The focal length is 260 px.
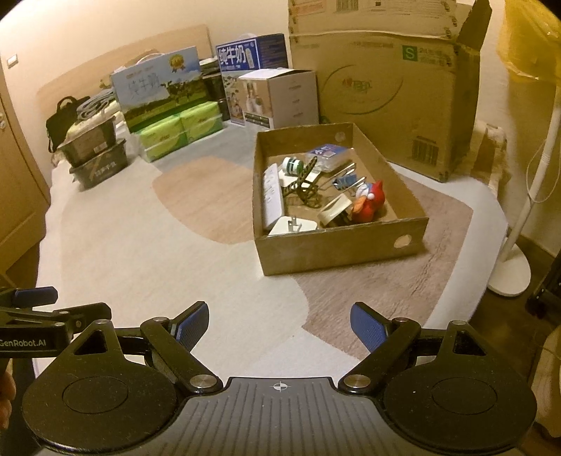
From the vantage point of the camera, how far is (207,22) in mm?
1422

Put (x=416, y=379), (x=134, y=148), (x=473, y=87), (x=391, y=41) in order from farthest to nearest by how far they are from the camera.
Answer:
1. (x=134, y=148)
2. (x=473, y=87)
3. (x=391, y=41)
4. (x=416, y=379)

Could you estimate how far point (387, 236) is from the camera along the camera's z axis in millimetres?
295

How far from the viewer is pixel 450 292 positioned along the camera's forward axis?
27.1cm

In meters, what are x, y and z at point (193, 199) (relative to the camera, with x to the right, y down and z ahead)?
(-0.168, -0.084, 0.488)

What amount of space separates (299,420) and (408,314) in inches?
10.26

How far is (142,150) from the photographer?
66.0 cm

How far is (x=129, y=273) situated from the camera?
0.365m

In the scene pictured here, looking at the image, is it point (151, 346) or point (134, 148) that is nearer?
point (151, 346)

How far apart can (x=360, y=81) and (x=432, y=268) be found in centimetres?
38.3

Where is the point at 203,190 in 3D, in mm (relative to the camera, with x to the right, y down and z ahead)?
(-153, -104, 507)

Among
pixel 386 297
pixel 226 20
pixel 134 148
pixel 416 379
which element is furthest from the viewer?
pixel 226 20

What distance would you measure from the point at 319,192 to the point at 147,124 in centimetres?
57.6

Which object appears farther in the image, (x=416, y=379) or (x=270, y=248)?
(x=270, y=248)

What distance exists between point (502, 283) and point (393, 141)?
742 millimetres

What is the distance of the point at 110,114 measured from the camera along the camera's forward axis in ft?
3.388

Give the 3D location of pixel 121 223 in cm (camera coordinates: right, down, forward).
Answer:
(-32.3, -3.9, 46.9)

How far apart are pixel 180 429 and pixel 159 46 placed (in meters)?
2.071

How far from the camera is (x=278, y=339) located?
26.7 centimetres

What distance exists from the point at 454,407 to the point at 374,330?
0.060 metres

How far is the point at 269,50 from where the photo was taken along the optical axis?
1.750ft

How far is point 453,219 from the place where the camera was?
35.5 cm

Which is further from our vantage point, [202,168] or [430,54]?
[202,168]
